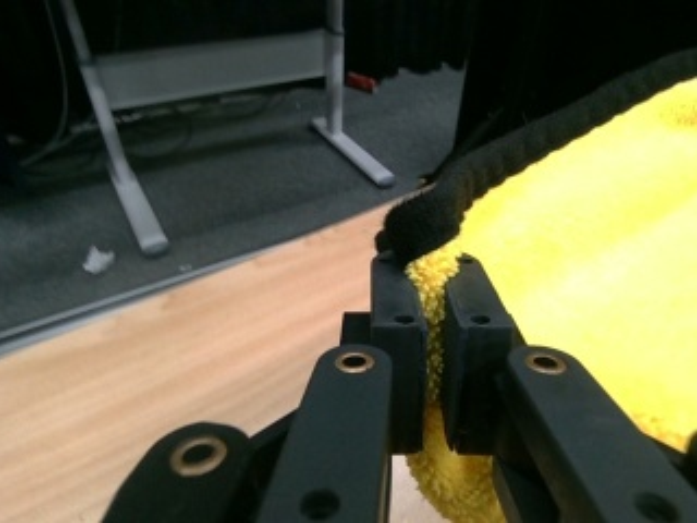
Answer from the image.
Who is nearer to the camera, pixel [386, 273] or pixel [371, 203]? -> Pixel [386, 273].
How far is pixel [504, 168] from me, looking through this camera in millimeters? -> The depth is 125 mm.
Could you work out the distance between the black edging near [523, 142] and pixel [386, 273] in millimeters? -> About 65 mm, straight-line.
